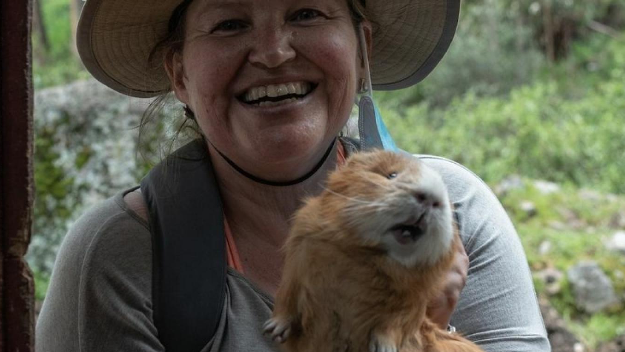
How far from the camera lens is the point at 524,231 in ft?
26.3

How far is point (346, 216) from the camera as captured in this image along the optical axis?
1.85 metres

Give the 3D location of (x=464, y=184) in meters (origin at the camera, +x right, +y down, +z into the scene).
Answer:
(0.38, 0.02, 2.68)

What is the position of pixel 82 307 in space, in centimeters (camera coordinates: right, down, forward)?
(-52, 30, 230)

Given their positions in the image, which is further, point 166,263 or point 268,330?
point 166,263

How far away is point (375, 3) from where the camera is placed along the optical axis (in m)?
2.84

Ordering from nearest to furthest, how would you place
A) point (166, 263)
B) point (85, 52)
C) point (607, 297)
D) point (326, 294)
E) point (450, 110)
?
point (326, 294)
point (166, 263)
point (85, 52)
point (607, 297)
point (450, 110)

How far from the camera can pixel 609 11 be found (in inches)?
931

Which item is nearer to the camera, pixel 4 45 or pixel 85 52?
pixel 4 45

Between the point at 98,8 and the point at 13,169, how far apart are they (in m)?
0.86

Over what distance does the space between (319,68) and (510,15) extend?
19939mm

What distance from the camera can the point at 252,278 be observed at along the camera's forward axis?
244 cm

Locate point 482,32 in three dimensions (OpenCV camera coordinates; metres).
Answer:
(3.11, -2.64, 19.75)

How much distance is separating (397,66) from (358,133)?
37cm

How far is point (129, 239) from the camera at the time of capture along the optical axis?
2.36 meters

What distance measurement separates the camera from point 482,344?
97.6 inches

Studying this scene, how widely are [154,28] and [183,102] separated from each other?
21cm

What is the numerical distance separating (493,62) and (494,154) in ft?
18.2

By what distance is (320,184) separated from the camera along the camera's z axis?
2541 mm

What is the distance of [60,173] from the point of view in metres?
7.35

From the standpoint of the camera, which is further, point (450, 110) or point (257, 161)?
point (450, 110)

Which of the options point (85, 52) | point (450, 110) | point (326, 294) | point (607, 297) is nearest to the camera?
point (326, 294)

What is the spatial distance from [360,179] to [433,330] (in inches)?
13.7
